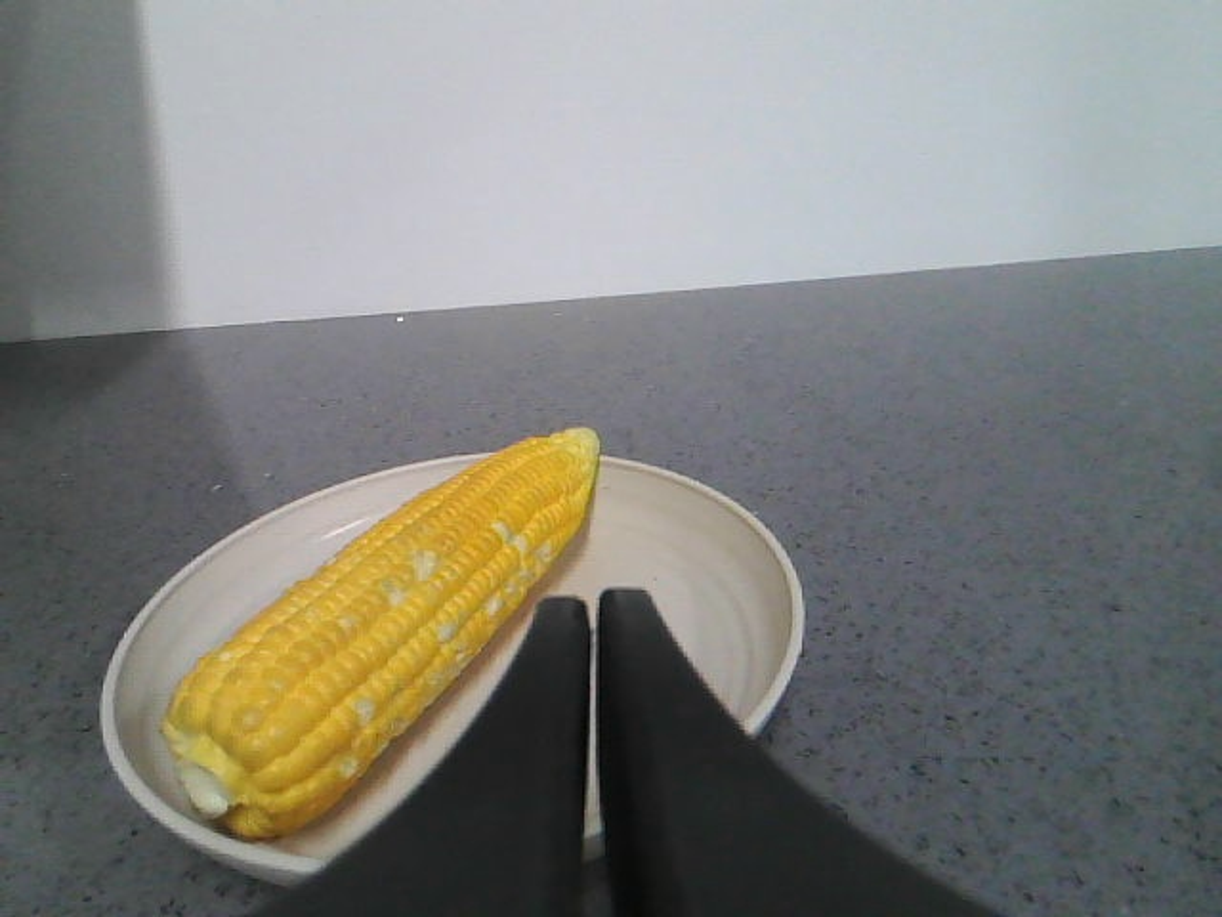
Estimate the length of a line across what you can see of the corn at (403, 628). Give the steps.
True span ≈ 4.7 cm
Edge pixels: (332, 558), (454, 679)
Apparent span = √((454 − 332)² + (679 − 558)²) = 172 px
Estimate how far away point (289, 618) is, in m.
0.241
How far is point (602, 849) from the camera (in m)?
0.216
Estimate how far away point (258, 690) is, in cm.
22.1
